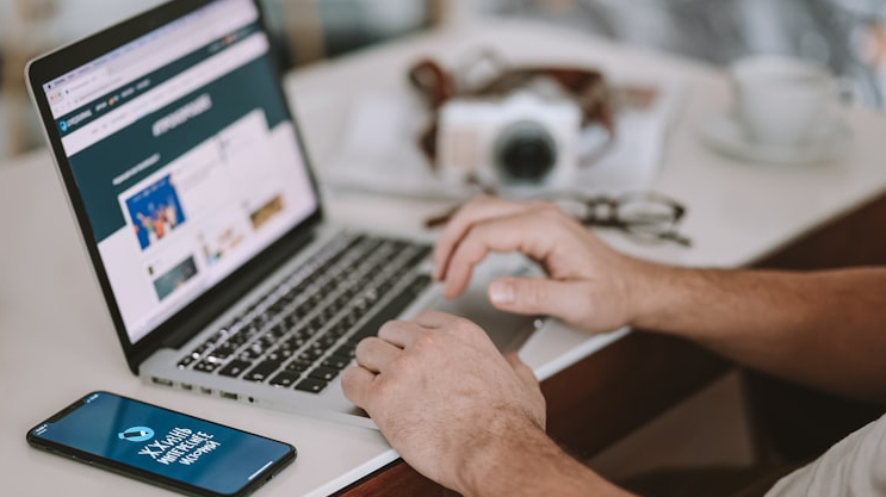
### What distance is there between the smartphone at (163, 447) and the laptop keyboard at (316, 314) in meters?
0.18

### Distance from the paper on desk at (411, 172) to the eyeglasses at (614, 212) in meters?
0.18

### Which has the larger distance to the camera, the paper on desk at (411, 172) or the laptop keyboard at (316, 314)?
paper on desk

### Give me the depth of the eyeglasses at (614, 212). Measure in meters.
1.36

### Tell me: the smartphone at (163, 447) or the surface at (860, 188), which is nearer the camera?
smartphone at (163, 447)

### Judging from the image, how far is the surface at (273, 209) from the laptop at (222, 211) in meters?
0.06

